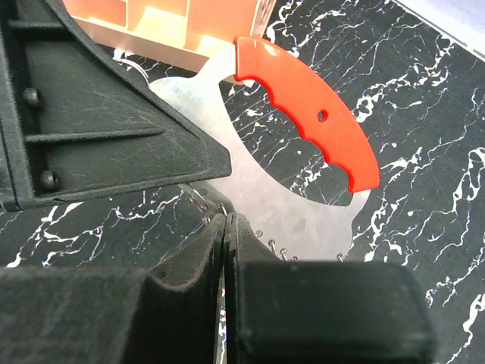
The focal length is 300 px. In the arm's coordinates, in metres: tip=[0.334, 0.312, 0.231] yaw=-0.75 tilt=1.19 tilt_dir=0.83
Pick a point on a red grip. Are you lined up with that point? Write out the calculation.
Red grip: pixel (298, 92)
Spot straight below the gripper: (237, 254)
Gap right in the picture ≈ 0.037 m
Gap up in the picture ≈ 0.057 m
Picture right, in the arm's axes = (cos(yaw), sin(yaw)) = (cos(-0.75), sin(-0.75)) = (0.732, -0.682)
Picture up, in the arm's axes = (-sin(yaw), cos(yaw)) = (0.682, 0.732)
Move = gap right · picture right + gap up · picture up = 0.037 · (0.732, -0.682) + 0.057 · (0.682, 0.732) = (0.066, 0.016) m
New position = tip + move = (0.334, 0.312) + (0.066, 0.016) = (0.400, 0.328) m
Length of the move = √(0.066² + 0.016²) = 0.068 m
Lined up (within 0.02 m)? 0.068 ≥ 0.02, so no
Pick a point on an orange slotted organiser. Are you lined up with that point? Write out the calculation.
Orange slotted organiser: pixel (179, 33)
Spot straight below the gripper: (237, 254)
Gap right in the picture ≈ -0.077 m
Gap up in the picture ≈ 0.291 m
Picture right, in the arm's axes = (cos(yaw), sin(yaw)) = (cos(-0.75), sin(-0.75)) = (0.732, -0.682)
Picture up, in the arm's axes = (-sin(yaw), cos(yaw)) = (0.682, 0.732)
Move = gap right · picture right + gap up · picture up = -0.077 · (0.732, -0.682) + 0.291 · (0.682, 0.732) = (0.142, 0.266) m
New position = tip + move = (0.334, 0.312) + (0.142, 0.266) = (0.476, 0.578) m
Length of the move = √(0.142² + 0.266²) = 0.302 m
Lined up (within 0.02 m)? 0.302 ≥ 0.02, so no
